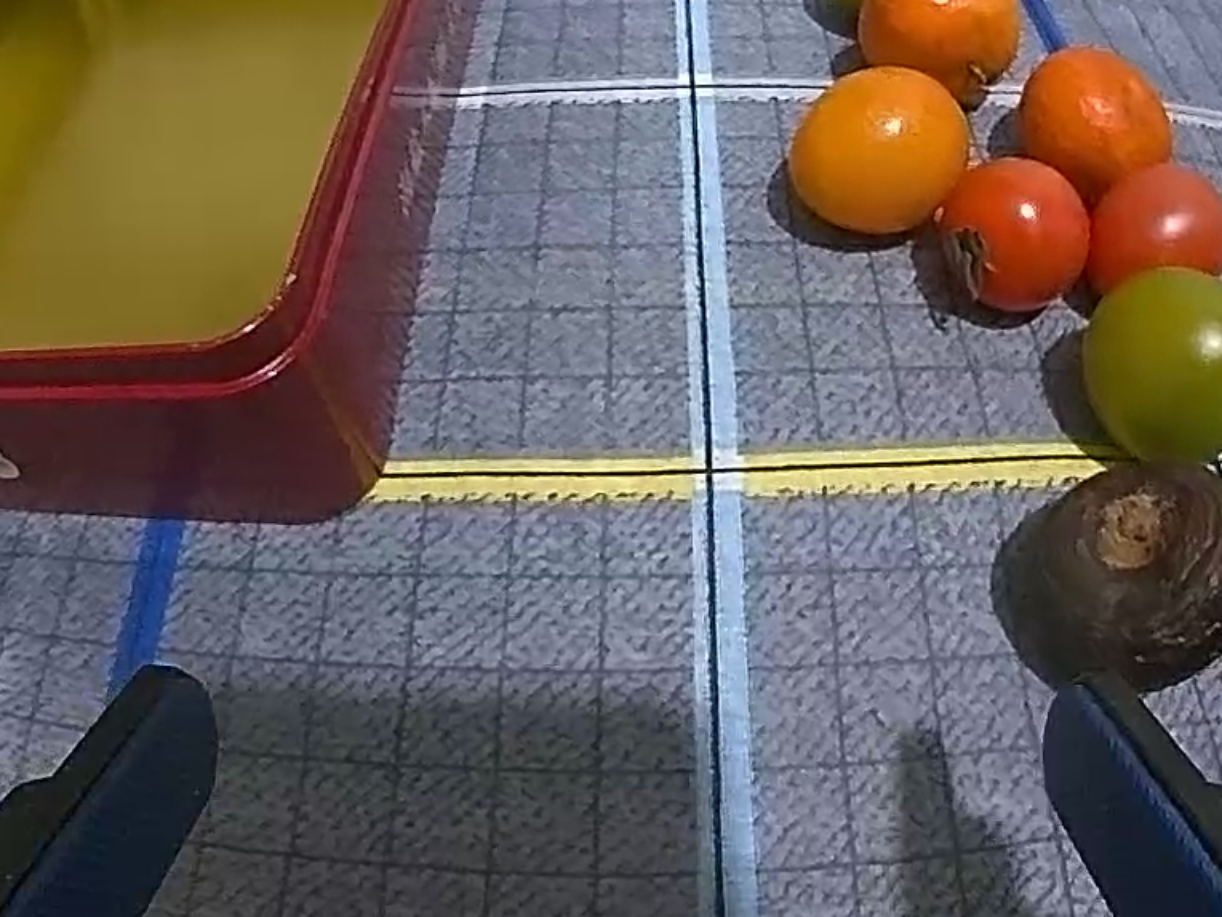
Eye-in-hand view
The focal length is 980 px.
<question>With pixel x growing to the right, is the x of the orange near (875,159) minus the x of the green tomato near (1168,340) negative or positive?</question>
<answer>Negative.</answer>
<question>To slide the orange near (875,159) toward the centre of the photo, which side of it should you push on, right or left?</question>
<answer>Right.</answer>
